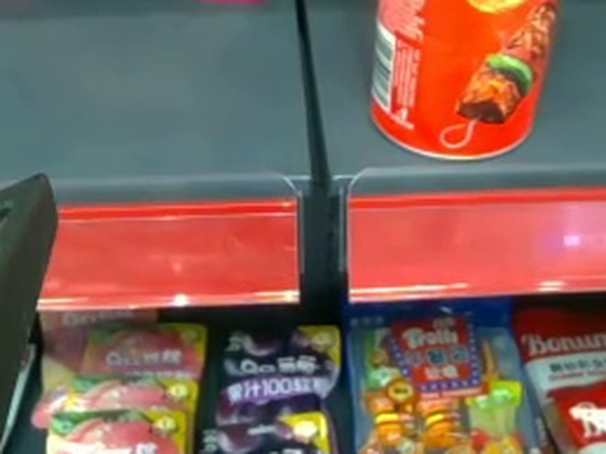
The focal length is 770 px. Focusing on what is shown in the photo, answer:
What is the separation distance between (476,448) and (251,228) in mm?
416

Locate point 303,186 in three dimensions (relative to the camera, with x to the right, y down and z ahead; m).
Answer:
(0.000, -0.015, 0.282)

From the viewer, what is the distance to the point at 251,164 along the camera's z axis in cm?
28.9

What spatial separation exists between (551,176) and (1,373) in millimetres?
234

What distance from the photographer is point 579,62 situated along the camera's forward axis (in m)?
0.353

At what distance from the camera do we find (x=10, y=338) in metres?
0.103

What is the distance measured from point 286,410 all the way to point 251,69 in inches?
15.26

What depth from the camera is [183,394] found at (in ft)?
2.146

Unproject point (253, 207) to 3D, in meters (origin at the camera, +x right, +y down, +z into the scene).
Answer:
(-0.017, -0.007, 0.275)

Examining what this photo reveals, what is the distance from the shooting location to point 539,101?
0.325 metres

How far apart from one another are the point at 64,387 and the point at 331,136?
0.457 metres

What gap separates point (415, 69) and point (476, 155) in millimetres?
42

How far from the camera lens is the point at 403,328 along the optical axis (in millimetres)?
700

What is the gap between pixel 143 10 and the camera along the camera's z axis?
0.384 metres

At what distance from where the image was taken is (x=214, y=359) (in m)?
0.699

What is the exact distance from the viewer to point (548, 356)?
0.681 m

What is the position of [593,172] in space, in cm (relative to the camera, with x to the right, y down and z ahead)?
(10.9, -2.1, 28.9)

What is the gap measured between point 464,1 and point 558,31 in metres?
0.144
